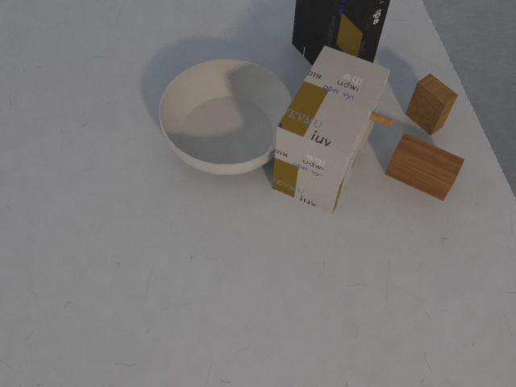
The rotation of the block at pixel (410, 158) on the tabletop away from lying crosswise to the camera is 29 degrees.
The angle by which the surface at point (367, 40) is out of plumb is 0 degrees.
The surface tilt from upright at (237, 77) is 25 degrees.
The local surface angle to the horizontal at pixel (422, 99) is 90 degrees.
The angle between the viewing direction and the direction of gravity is 30 degrees.
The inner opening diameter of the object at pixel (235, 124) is 12.8 cm.
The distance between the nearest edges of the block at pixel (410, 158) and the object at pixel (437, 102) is 3.9 cm.
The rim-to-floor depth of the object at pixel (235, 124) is 3.8 cm.
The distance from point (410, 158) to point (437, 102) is 6.7 cm.
